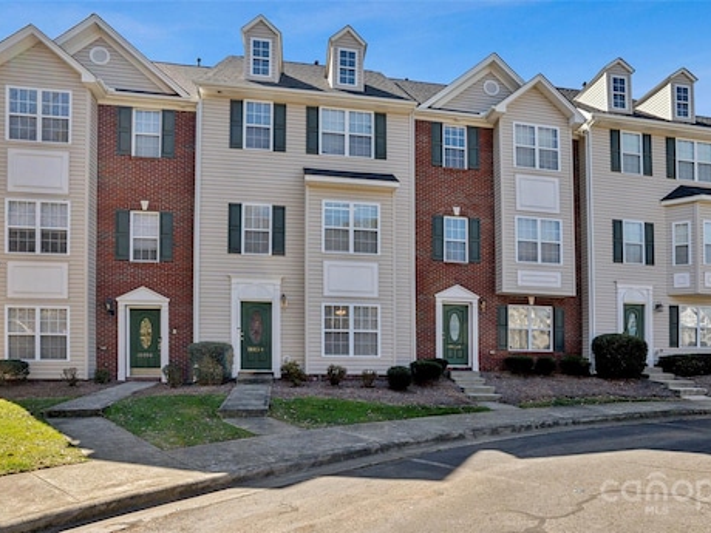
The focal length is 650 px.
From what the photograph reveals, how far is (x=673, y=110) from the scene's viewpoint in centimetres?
2271

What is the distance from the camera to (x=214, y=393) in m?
15.2

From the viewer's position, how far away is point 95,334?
1824 centimetres

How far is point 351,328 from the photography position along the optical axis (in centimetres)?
1903

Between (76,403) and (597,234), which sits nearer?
(76,403)

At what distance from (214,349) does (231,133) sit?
6.27 m

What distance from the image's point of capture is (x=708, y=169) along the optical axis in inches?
889

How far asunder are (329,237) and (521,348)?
721 centimetres

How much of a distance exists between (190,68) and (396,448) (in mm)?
16005

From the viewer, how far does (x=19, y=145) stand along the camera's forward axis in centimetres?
1770

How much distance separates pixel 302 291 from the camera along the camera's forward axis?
62.6ft

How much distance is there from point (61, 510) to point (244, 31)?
52.7 ft

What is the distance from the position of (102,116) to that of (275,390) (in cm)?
938

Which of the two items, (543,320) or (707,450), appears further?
(543,320)

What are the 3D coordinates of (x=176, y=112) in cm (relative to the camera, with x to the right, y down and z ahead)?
(-516, -447, 1896)

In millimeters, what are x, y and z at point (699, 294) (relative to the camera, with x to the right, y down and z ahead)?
(11522, 932, 21316)

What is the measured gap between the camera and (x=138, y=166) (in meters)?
18.8

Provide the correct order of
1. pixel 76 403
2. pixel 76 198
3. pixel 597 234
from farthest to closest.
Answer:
pixel 597 234 > pixel 76 198 > pixel 76 403

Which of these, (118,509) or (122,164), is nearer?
(118,509)

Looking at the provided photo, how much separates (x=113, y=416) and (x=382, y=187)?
32.9ft

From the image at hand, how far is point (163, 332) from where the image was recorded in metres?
18.5

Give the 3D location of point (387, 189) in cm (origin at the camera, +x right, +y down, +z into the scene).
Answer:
(94, -228, 1912)

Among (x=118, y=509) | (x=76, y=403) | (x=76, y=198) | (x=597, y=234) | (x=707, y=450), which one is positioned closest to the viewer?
(x=118, y=509)
